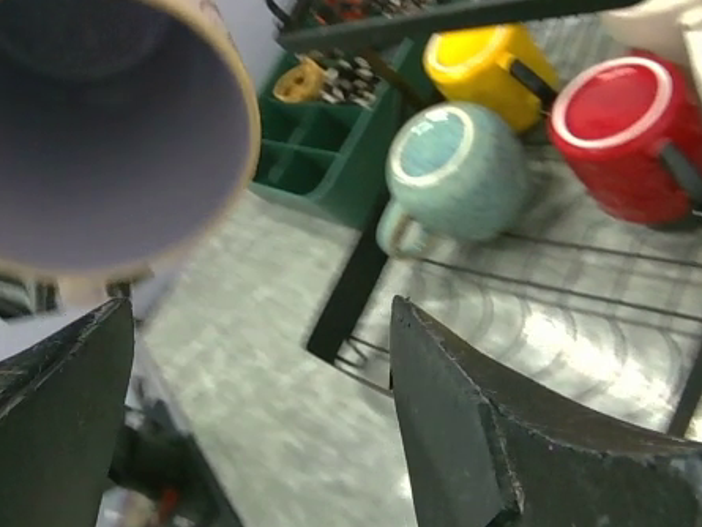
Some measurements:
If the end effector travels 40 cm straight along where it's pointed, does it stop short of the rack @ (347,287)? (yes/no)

no

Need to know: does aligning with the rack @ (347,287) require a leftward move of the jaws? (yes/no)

no

